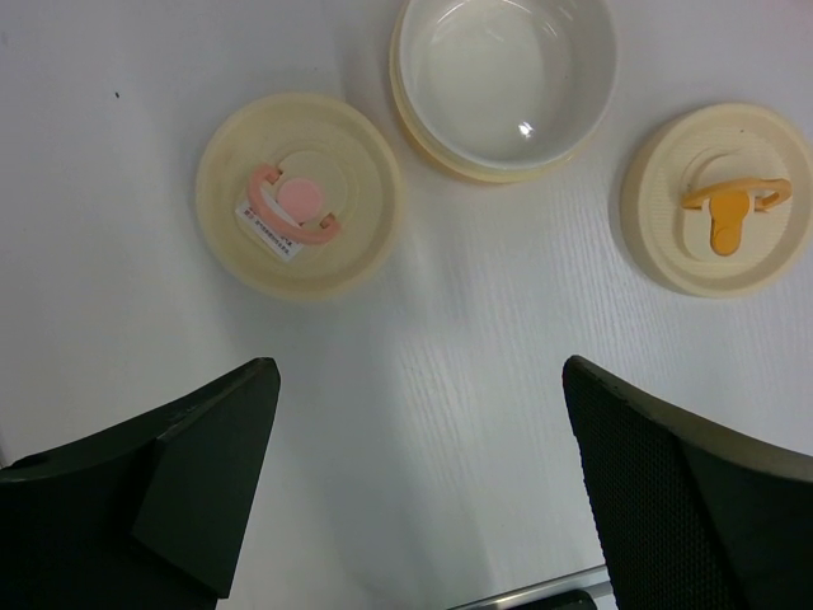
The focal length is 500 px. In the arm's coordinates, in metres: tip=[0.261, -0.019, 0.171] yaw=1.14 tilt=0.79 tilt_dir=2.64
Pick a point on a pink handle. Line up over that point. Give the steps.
Pink handle: pixel (290, 228)
Going straight down, the gripper lands at: (402, 317)
Gap right in the image ~ -0.057 m
Gap up in the image ~ 0.051 m
Image right, in the arm's axes = (cos(yaw), sin(yaw)) = (cos(1.14), sin(1.14)) = (0.418, 0.909)
Image up, in the arm's axes = (-sin(yaw), cos(yaw)) = (-0.909, 0.418)
Move = gap right * image right + gap up * image up = -0.057 * (0.418, 0.909) + 0.051 * (-0.909, 0.418) = (-0.070, -0.030) m
Target = tip + move = (0.261, -0.019) + (-0.070, -0.030) = (0.191, -0.049) m
Length of the move = sqrt((-0.070)**2 + (-0.030)**2) = 0.076 m
Lined up before the move (within 0.02 m)? 0.076 >= 0.02, so no
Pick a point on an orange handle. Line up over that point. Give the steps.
Orange handle: pixel (719, 196)
Going straight down, the gripper lands at: (402, 317)
Gap right in the image ~ 0.186 m
Gap up in the image ~ 0.071 m
Image right, in the arm's axes = (cos(yaw), sin(yaw)) = (cos(1.14), sin(1.14)) = (0.418, 0.909)
Image up, in the arm's axes = (-sin(yaw), cos(yaw)) = (-0.909, 0.418)
Move = gap right * image right + gap up * image up = 0.186 * (0.418, 0.909) + 0.071 * (-0.909, 0.418) = (0.013, 0.199) m
Target = tip + move = (0.261, -0.019) + (0.013, 0.199) = (0.274, 0.180) m
Length of the move = sqrt(0.013**2 + 0.199**2) = 0.199 m
Lined up before the move (within 0.02 m)? 0.199 >= 0.02, so no
